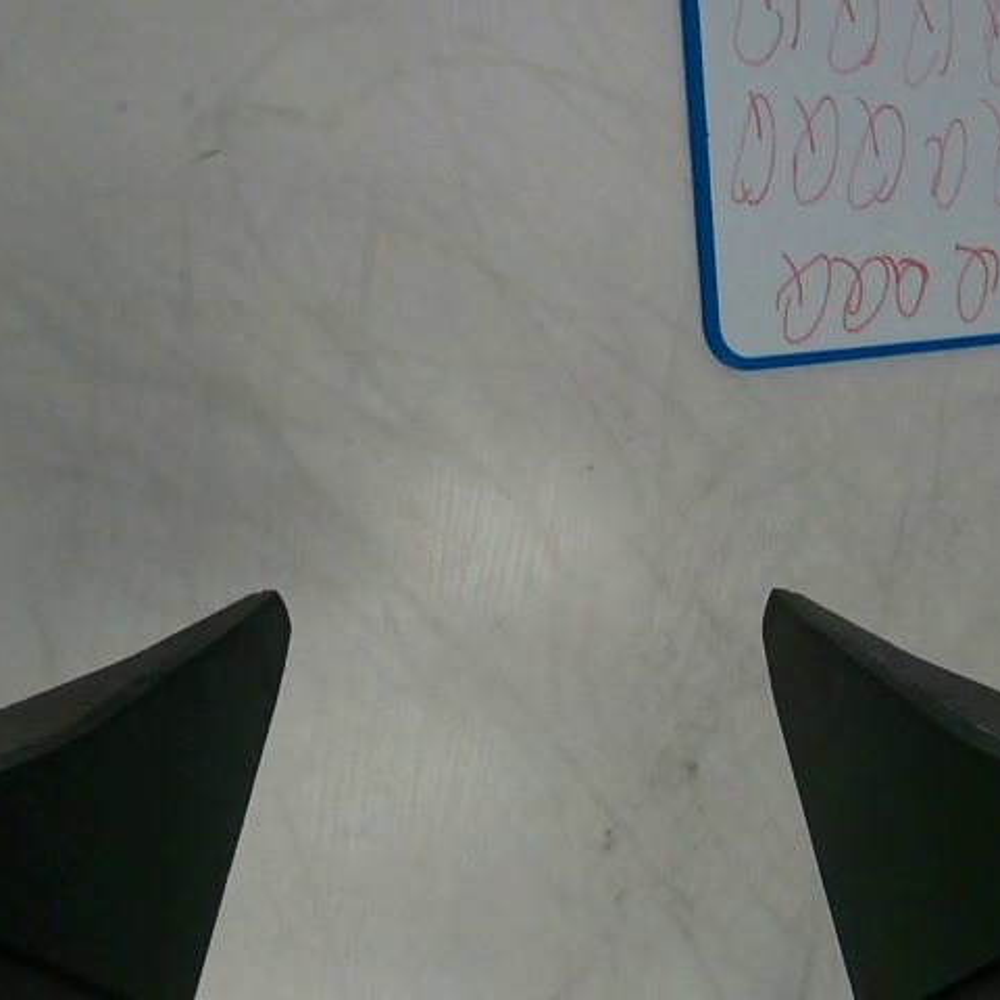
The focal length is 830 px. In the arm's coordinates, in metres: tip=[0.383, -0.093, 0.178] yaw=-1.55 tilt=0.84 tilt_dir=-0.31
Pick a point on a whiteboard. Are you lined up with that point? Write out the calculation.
Whiteboard: pixel (932, 176)
Where the gripper would land if lowered straight down: (350, 520)
Gap right in the image ≈ 0.263 m
Gap up in the image ≈ 0.151 m
Image right, in the arm's axes = (cos(yaw), sin(yaw)) = (cos(-1.55), sin(-1.55)) = (0.021, -1.000)
Image up, in the arm's axes = (-sin(yaw), cos(yaw)) = (1.000, 0.021)
Move = gap right × image right + gap up × image up = 0.263 × (0.021, -1.000) + 0.151 × (1.000, 0.021) = (0.157, -0.260) m
Goal = tip + move = (0.383, -0.093) + (0.157, -0.260) = (0.540, -0.353) m
Distance to move = √(0.157² + (-0.260)²) = 0.304 m
Lined up (within 0.02 m)? 0.304 ≥ 0.02, so no
